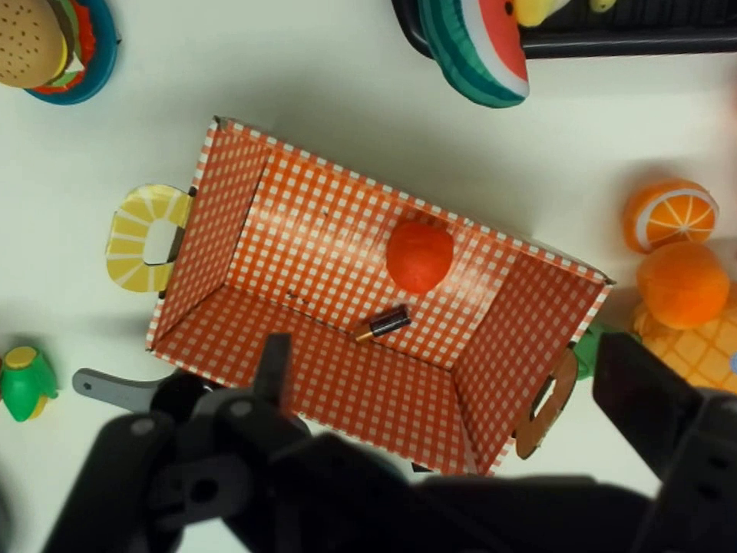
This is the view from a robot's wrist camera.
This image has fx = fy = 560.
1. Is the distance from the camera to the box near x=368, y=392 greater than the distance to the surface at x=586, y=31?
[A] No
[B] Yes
[B] Yes
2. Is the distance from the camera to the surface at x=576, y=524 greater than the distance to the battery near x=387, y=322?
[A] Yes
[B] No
[B] No
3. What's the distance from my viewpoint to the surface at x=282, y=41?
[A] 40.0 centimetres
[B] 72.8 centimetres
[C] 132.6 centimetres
[A] 40.0 centimetres
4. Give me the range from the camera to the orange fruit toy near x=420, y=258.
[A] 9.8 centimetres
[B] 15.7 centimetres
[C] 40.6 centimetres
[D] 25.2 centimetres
[C] 40.6 centimetres
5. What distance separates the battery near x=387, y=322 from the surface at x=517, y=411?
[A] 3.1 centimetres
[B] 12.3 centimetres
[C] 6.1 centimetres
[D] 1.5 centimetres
[B] 12.3 centimetres
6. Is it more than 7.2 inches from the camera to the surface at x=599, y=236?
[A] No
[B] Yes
[B] Yes
